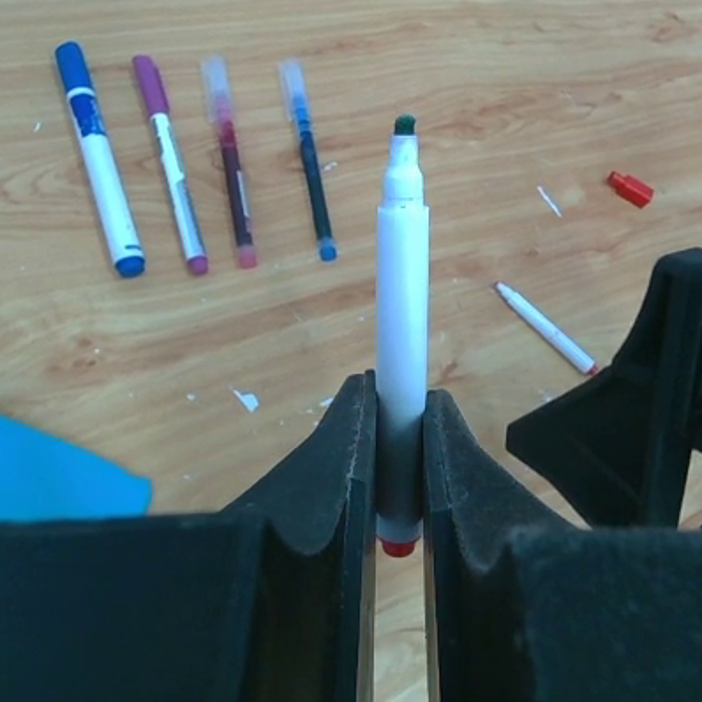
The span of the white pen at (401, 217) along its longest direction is 7.9 centimeters.
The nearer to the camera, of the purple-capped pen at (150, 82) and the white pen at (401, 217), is the white pen.
